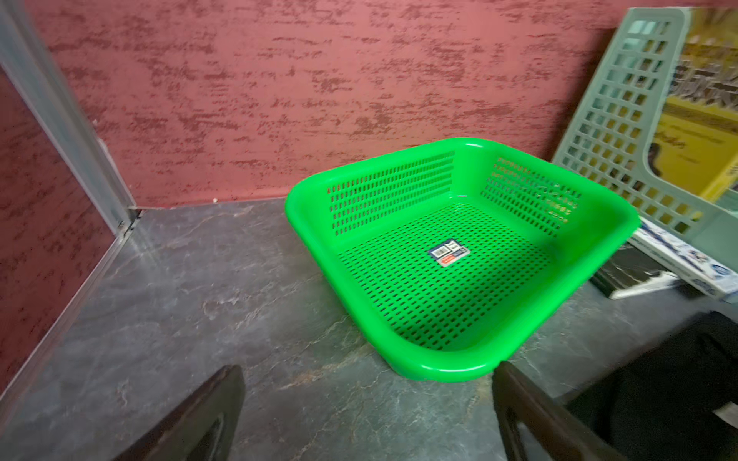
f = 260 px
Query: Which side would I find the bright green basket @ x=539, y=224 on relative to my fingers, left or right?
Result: right
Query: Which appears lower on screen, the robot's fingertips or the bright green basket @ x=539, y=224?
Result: the robot's fingertips
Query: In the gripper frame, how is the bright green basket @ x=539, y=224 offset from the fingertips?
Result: right: 27.1 centimetres; down: 9.0 centimetres; forward: 30.1 centimetres
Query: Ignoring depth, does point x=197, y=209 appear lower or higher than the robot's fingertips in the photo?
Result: higher
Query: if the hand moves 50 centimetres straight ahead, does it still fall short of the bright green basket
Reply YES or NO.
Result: NO
